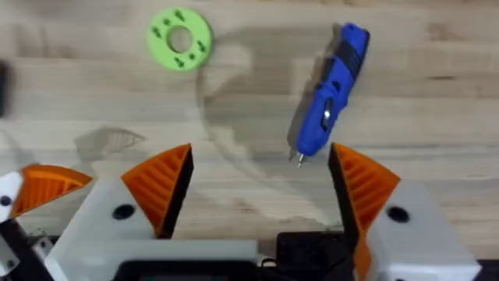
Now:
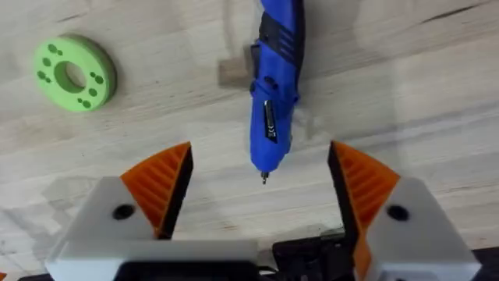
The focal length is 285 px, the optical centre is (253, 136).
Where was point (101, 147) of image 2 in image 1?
[165, 108]
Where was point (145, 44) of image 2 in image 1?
[245, 35]
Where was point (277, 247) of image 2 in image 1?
[281, 236]
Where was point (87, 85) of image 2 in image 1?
[190, 49]
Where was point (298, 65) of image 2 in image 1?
[354, 80]
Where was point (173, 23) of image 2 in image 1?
[272, 28]
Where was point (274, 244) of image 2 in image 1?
[279, 234]
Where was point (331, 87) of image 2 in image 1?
[363, 106]
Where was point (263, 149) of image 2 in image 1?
[313, 135]
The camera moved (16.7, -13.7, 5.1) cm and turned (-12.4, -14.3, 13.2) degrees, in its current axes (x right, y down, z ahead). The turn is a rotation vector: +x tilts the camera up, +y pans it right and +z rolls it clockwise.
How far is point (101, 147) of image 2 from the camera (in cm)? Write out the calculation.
In image 1: (165, 108)
Lens distortion: small
Corrected for the turn = (165, 108) rotated by (12.4, 14.3, -13.2) degrees = (225, 59)
Parallax in x = 225 - 101 = 124 px
Pixels from centre = 225 - 253 = -28 px
Depth = (focal length × move right - pixels from centre × move ahead) / parallax = (285 × 16.7 - (-28) × 5.1) / 124 = (4759.5 - (-142.8)) / 124 = 4902.3 / 124 = 39.5 cm
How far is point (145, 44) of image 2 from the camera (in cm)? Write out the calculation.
In image 1: (245, 35)
Lens distortion: small
Corrected for the turn = (245, 35) rotated by (12.4, 14.3, -13.2) degrees = (286, -47)
Parallax in x = 286 - 145 = 141 px
Pixels from centre = 286 - 253 = 33 px
Depth = (focal length × move right - pixels from centre × move ahead) / parallax = (285 × 16.7 - 33 × 5.1) / 141 = (4759.5 - 168.3) / 141 = 4591.2 / 141 = 32.6 cm
